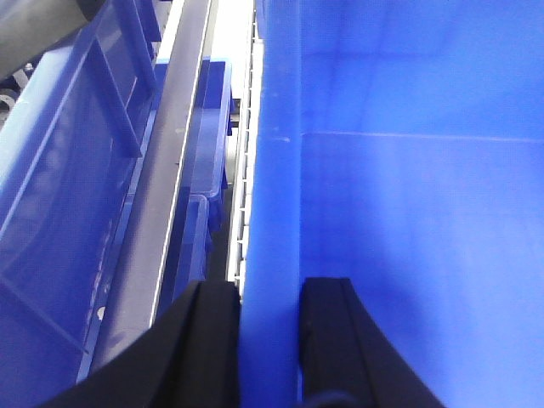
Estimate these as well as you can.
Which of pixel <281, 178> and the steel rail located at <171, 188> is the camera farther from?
the steel rail located at <171, 188>

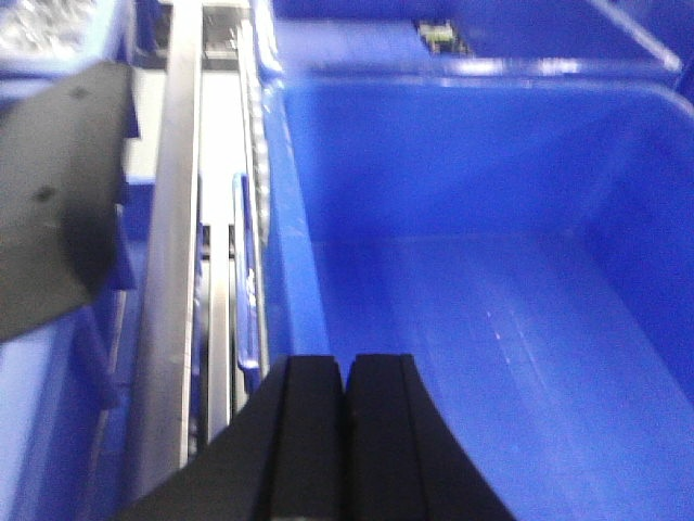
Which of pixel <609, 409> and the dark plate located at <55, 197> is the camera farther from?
pixel <609, 409>

